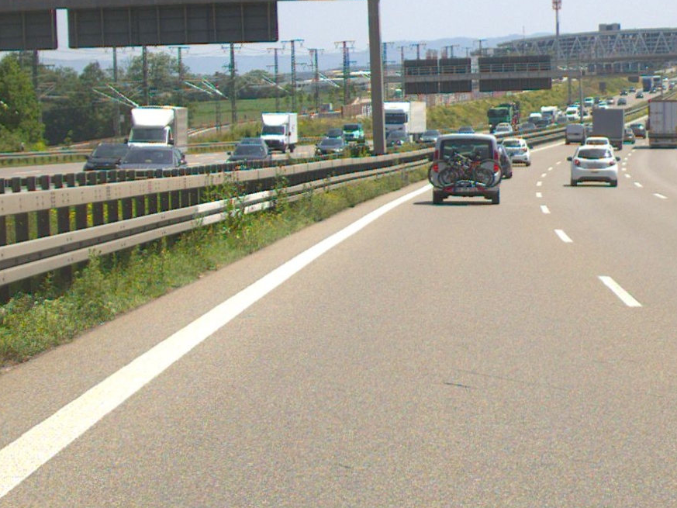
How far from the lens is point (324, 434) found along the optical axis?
14.6m

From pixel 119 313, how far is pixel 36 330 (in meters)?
1.72

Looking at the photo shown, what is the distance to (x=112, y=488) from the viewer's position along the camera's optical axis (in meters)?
12.3

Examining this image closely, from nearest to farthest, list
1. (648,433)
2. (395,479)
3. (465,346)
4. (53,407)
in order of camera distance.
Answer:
(395,479)
(648,433)
(53,407)
(465,346)

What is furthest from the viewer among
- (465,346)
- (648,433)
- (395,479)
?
(465,346)

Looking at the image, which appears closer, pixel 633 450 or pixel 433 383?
pixel 633 450

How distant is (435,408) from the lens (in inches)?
637

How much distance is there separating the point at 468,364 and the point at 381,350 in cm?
147

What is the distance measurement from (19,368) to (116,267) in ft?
34.2

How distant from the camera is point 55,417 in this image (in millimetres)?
15299

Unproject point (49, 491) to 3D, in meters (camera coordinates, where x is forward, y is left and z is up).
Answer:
(12.16, 1.31, -1.07)

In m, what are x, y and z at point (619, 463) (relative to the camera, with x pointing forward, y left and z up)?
(13.28, -1.40, -1.04)

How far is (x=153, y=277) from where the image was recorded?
2865 centimetres

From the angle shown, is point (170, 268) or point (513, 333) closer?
point (513, 333)

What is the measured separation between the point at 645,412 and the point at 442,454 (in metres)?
2.51

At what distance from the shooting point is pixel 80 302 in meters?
24.5

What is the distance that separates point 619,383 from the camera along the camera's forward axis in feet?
58.4

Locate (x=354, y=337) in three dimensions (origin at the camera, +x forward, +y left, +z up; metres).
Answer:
(22.05, -0.14, -0.69)

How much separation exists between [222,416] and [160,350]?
16.6 feet

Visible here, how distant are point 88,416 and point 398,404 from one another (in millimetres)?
2050

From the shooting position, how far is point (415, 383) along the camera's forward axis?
17665 millimetres

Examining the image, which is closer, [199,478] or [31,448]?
[199,478]

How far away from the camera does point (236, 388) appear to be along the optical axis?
17300mm
